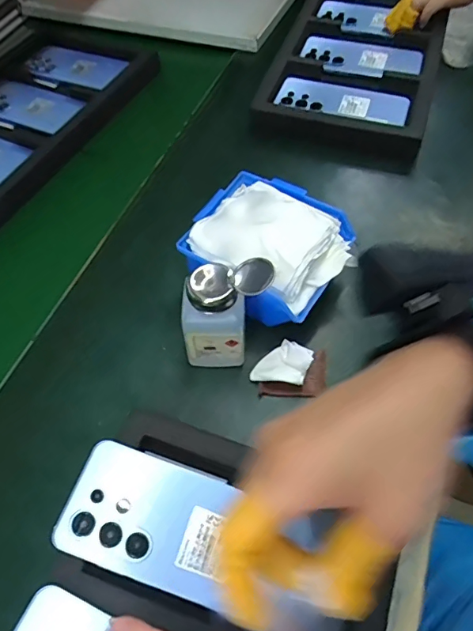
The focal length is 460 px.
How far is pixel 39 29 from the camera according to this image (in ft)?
2.711

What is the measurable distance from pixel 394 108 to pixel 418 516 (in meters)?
0.575

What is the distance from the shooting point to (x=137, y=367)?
0.437 metres

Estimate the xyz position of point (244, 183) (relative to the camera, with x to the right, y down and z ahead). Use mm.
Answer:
(9, -139, 486)

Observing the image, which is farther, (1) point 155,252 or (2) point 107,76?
(2) point 107,76

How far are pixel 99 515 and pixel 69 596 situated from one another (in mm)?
50

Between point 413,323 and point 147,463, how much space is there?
0.221m

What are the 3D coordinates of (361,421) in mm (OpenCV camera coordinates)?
(52, 44, 193)

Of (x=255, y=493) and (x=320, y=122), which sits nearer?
(x=255, y=493)

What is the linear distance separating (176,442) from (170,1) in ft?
3.106

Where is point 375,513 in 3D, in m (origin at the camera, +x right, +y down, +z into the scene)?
(0.055, 0.079, 0.184)

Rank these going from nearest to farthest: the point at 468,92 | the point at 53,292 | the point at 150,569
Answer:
the point at 150,569, the point at 53,292, the point at 468,92

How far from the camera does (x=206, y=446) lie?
0.362m

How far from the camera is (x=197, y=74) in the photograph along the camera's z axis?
2.367ft

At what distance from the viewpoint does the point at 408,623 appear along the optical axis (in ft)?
1.055

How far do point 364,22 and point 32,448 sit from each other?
0.784 metres

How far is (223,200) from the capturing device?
0.460 m

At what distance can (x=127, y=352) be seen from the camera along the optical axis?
1.454 feet

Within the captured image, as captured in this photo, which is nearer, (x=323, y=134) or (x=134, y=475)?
(x=134, y=475)

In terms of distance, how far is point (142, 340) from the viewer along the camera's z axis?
44.9 centimetres

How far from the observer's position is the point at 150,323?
456 millimetres

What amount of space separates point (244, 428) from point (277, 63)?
0.534 m

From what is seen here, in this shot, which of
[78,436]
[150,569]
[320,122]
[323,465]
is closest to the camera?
[323,465]
